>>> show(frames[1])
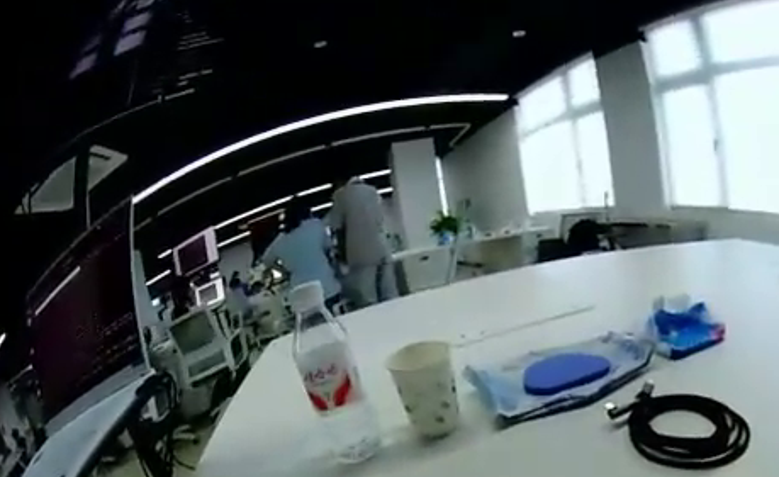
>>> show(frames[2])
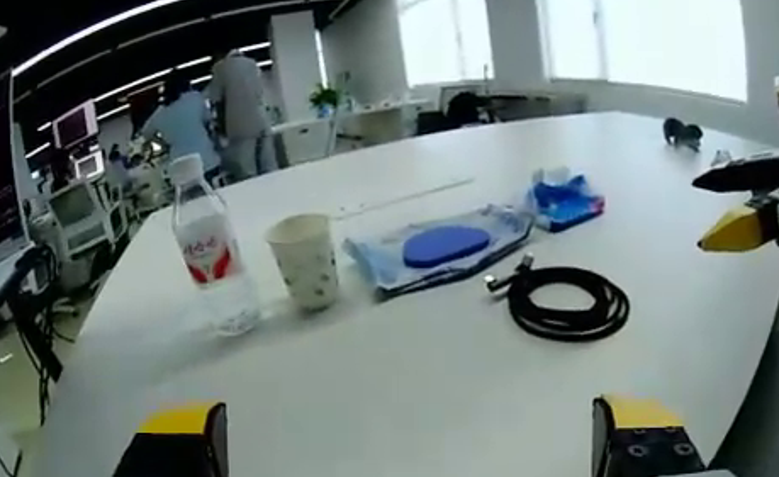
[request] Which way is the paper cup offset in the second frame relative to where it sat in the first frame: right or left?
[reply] left
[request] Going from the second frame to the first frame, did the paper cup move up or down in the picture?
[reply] down
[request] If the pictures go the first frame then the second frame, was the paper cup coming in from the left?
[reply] no
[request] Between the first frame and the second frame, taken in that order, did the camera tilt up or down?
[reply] down
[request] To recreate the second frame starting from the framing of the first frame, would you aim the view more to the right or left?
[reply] right
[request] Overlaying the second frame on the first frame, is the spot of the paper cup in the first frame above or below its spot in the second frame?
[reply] below
